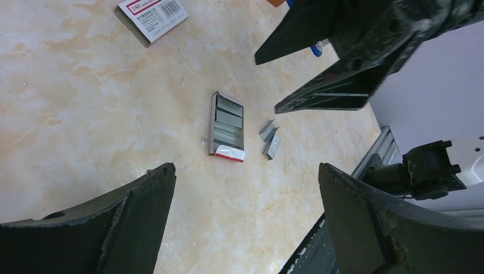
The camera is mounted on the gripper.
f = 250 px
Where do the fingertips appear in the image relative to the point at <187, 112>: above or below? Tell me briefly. In the image, the fingertips are below the point at <187, 112>.
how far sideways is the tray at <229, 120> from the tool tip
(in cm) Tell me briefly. That's 1.8 cm to the left.
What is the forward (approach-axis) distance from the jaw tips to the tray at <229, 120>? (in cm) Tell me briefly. Approx. 10.5 cm.
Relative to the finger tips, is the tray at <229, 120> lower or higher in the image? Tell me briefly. The tray at <229, 120> is higher in the image.
